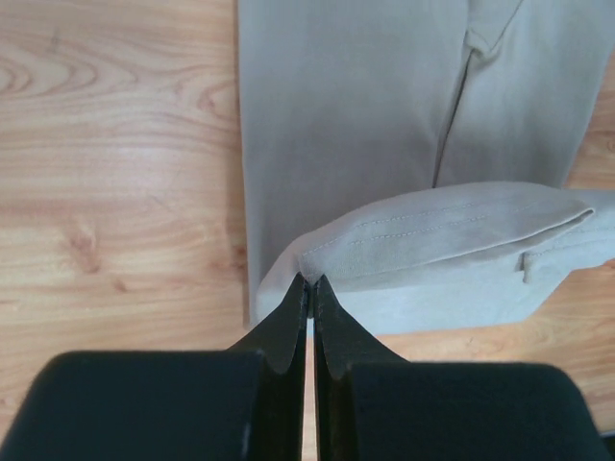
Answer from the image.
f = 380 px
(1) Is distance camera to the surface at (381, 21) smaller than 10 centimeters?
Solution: no
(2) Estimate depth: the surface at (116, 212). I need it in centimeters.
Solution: 21.3 centimeters
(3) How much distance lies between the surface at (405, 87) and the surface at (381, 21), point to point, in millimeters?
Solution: 38 millimeters
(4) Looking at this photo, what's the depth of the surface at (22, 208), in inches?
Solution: 7.9 inches
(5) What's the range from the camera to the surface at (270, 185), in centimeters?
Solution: 22.7 centimeters
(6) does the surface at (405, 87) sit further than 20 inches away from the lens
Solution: no
